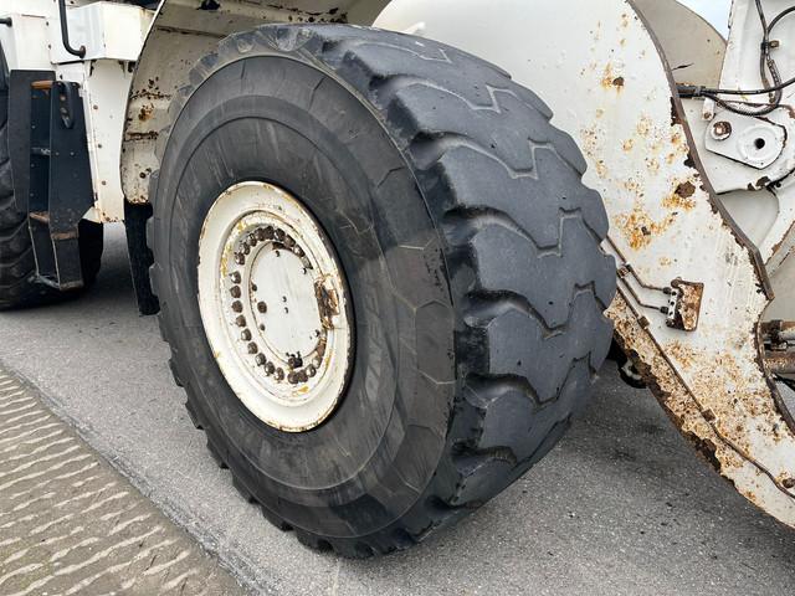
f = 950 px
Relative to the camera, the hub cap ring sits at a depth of 347 cm.
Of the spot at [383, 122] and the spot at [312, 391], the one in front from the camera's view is the spot at [383, 122].
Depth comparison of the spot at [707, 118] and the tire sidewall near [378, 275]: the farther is the spot at [707, 118].
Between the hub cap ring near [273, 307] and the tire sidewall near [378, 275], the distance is 70 cm.
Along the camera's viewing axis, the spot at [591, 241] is 294 cm out.
